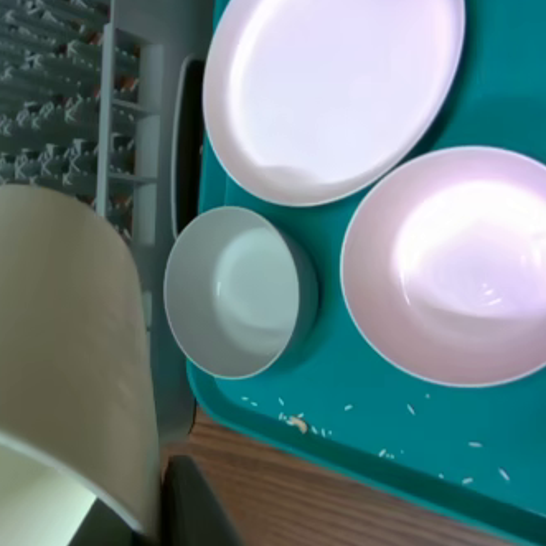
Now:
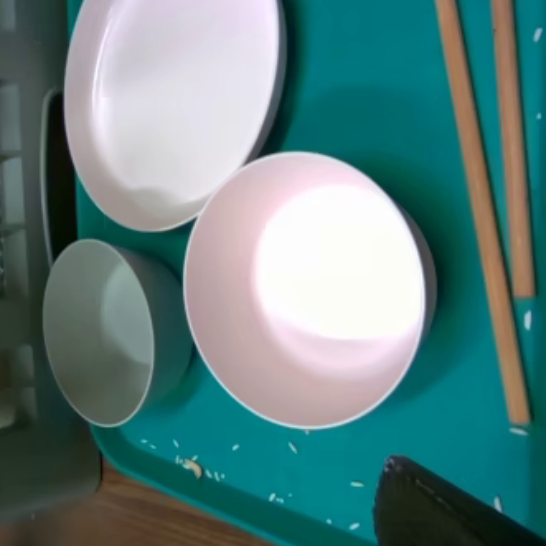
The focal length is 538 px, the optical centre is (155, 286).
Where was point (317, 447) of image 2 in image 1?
[437, 411]
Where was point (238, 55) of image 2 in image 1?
[401, 54]
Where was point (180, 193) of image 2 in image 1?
[318, 175]
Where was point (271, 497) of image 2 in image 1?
[381, 453]
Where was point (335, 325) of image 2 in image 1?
[474, 303]
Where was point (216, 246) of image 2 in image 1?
[374, 223]
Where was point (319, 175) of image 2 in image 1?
[486, 169]
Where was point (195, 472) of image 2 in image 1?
[300, 428]
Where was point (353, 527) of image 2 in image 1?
[466, 481]
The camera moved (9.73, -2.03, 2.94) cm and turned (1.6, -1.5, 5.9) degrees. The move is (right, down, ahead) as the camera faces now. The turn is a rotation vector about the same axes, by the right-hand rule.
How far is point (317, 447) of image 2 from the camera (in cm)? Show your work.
In image 1: (437, 411)
Lens distortion: small
With the camera's turn undone = (437, 411) rotated by (-1.6, 1.5, -5.9) degrees = (469, 398)
Parallax in x = 469 − 317 = 152 px
Pixels from centre = 469 − 155 = 314 px
Depth = (focal length × move right − pixels from centre × move ahead) ÷ parallax = (538 × 9.73 − 314 × 2.94) ÷ 152 = (5234.74 − 923.16) ÷ 152 = 4311.58 ÷ 152 = 28.4 cm
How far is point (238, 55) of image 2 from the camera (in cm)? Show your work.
In image 1: (401, 54)
Lens distortion: small
With the camera's turn undone = (401, 54) rotated by (-1.6, 1.5, -5.9) degrees = (391, 44)
Parallax in x = 391 − 238 = 153 px
Pixels from centre = 391 − 155 = 236 px
Depth = (focal length × move right − pixels from centre × move ahead) ÷ parallax = (538 × 9.73 − 236 × 2.94) ÷ 153 = (5234.74 − 693.84) ÷ 153 = 4540.9 ÷ 153 = 29.7 cm
